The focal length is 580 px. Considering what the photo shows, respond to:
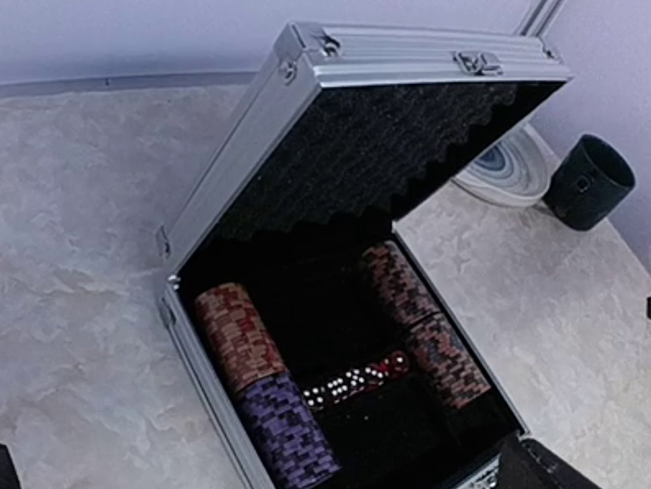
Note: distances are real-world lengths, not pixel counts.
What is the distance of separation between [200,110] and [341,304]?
0.770 feet

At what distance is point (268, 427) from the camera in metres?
0.327

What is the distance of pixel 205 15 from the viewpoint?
1.766 ft

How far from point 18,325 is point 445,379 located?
293 millimetres

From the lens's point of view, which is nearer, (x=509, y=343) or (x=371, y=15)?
(x=509, y=343)

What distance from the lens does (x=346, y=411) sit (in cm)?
38.9

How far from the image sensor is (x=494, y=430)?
405 mm

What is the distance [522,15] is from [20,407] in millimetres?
825

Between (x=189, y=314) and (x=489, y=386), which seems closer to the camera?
(x=189, y=314)

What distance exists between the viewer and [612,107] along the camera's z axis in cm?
76.2

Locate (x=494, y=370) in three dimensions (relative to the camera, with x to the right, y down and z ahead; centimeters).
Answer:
(14.5, 10.8, 47.7)

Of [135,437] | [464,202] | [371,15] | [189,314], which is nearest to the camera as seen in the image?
[135,437]

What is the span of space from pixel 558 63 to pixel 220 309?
0.848ft

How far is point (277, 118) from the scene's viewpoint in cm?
23.2

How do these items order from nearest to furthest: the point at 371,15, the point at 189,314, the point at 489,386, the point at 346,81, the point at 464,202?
the point at 346,81 < the point at 189,314 < the point at 489,386 < the point at 464,202 < the point at 371,15

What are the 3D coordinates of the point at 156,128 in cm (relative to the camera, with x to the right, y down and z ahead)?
(-15.0, -10.3, 49.6)

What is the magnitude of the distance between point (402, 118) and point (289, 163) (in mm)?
69

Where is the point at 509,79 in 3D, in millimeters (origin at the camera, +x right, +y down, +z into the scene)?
(97, -83, 283)

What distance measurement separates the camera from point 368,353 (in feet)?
1.372

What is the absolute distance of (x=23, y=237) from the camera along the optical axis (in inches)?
14.74

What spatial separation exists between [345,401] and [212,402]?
0.093 m

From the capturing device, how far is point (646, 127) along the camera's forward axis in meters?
0.723

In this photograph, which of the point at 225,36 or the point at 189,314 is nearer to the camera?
the point at 189,314
